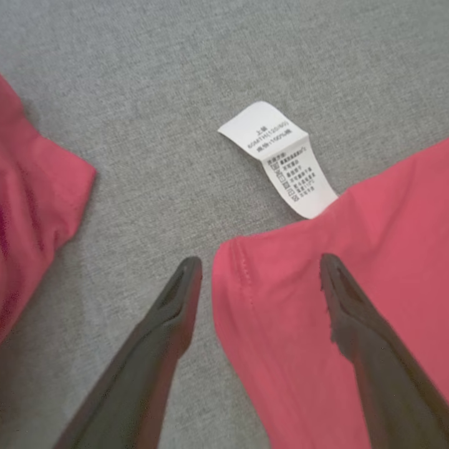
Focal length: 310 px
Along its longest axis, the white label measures 5.9 centimetres.
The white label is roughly 2.4 centimetres across.
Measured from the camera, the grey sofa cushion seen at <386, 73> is 15.2 centimetres away.
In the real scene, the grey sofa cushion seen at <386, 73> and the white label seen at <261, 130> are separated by 7.4 centimetres, point to point.
